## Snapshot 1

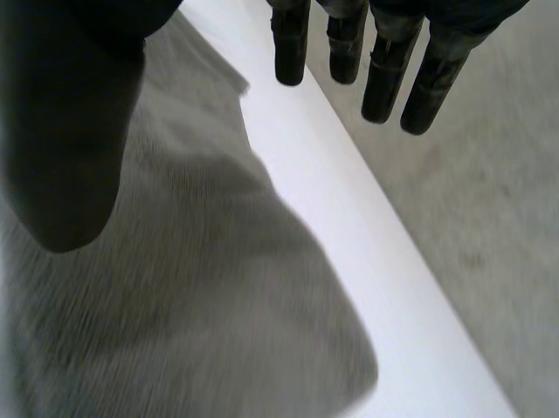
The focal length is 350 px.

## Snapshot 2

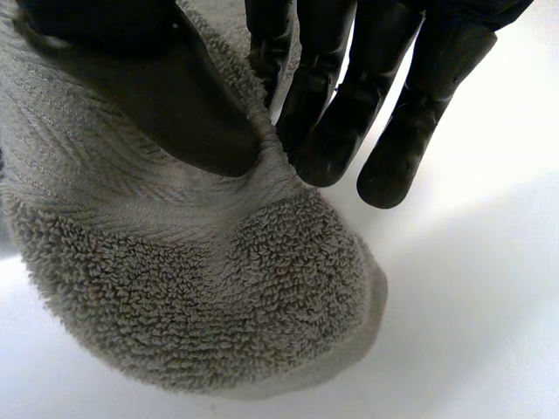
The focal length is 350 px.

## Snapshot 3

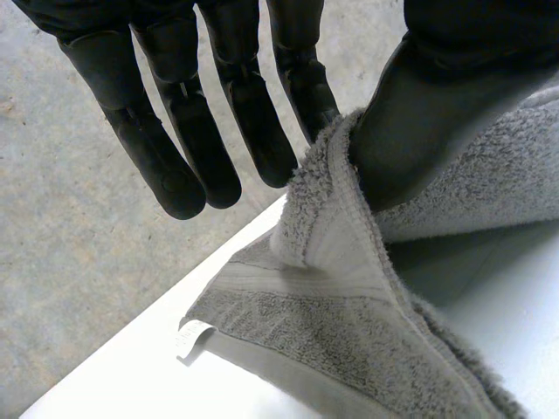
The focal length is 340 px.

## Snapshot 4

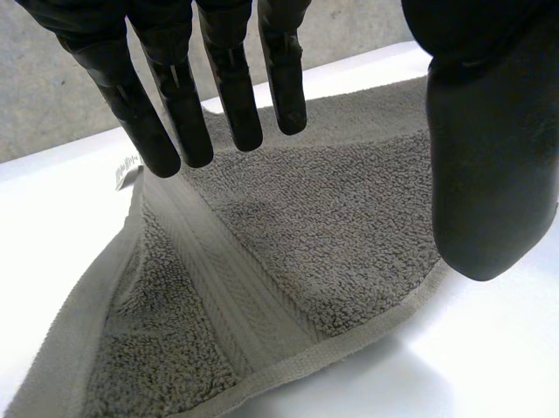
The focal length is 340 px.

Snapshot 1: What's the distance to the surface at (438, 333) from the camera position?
0.49 m.
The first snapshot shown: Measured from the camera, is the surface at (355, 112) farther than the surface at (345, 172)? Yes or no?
Yes.
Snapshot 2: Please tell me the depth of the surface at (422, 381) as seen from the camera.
0.23 m.
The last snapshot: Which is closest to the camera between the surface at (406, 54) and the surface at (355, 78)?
The surface at (355, 78).
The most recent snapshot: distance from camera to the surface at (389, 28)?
0.94 m.
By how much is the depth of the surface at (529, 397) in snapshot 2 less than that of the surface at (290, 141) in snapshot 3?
0.54 m.
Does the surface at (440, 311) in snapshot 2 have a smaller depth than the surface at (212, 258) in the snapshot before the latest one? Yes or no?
Yes.
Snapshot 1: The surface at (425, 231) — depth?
0.61 m.
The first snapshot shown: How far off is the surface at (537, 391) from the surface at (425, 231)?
0.28 m.
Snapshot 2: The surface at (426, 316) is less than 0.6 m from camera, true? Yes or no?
Yes.
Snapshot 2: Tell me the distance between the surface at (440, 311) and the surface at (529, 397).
0.08 m.
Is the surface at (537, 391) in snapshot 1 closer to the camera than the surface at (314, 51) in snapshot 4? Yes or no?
Yes.
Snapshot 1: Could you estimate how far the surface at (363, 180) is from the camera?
0.62 m.
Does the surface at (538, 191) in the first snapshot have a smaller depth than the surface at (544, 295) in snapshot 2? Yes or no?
No.
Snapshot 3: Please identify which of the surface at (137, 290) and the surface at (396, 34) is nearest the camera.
The surface at (137, 290).
